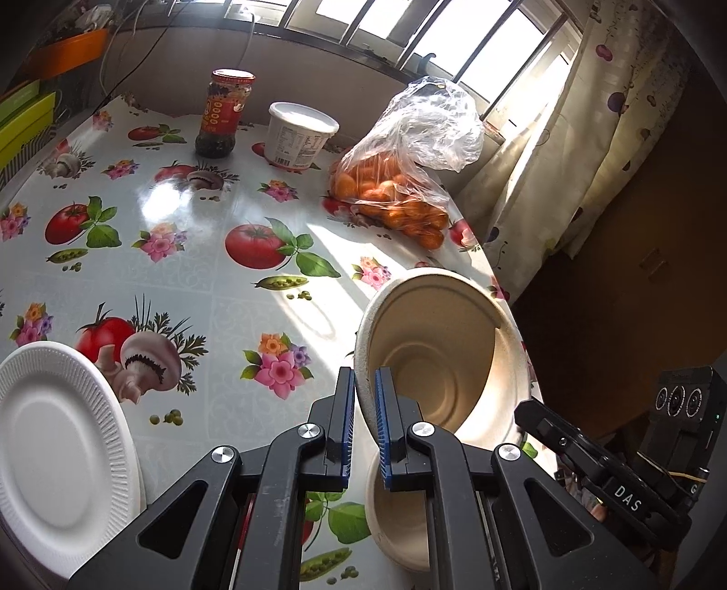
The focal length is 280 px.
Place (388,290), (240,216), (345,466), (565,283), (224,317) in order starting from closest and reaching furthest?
(345,466) < (388,290) < (224,317) < (240,216) < (565,283)

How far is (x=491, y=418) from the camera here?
0.522 ft

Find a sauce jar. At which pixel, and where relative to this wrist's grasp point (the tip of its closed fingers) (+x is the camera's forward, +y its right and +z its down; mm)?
[223,114], offset (154, -191, -299)

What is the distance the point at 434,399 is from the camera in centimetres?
18.0

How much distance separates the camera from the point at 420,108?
308mm

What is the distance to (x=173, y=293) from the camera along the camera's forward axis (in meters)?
0.204

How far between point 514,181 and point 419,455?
0.647 metres

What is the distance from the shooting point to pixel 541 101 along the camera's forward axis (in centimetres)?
48.2

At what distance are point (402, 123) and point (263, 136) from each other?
27.5 centimetres

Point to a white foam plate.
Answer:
(54, 459)

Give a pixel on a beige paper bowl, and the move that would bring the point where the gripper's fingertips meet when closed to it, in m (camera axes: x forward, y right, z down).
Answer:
(447, 354), offset (0.058, 0.061, 0.001)

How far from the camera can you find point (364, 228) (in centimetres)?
39.1

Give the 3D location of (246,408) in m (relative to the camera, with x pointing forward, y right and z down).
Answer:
(0.184, -0.085, 0.077)

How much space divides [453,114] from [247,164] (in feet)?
1.003

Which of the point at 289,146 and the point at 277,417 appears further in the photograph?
the point at 289,146

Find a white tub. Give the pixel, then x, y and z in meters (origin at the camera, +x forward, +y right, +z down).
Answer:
[297,136], at (0.350, -0.094, -0.248)

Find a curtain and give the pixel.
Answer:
(590, 136)

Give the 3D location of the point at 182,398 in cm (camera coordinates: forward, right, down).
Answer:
(16.3, -12.9, 6.8)

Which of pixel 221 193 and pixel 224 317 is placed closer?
pixel 224 317

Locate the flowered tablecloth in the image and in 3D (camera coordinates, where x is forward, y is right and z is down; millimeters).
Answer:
[181, 254], at (228, -175, -49)

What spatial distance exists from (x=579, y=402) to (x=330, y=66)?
122.8 centimetres

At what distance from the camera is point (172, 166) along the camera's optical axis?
0.288 metres

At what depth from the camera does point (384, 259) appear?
0.366 m
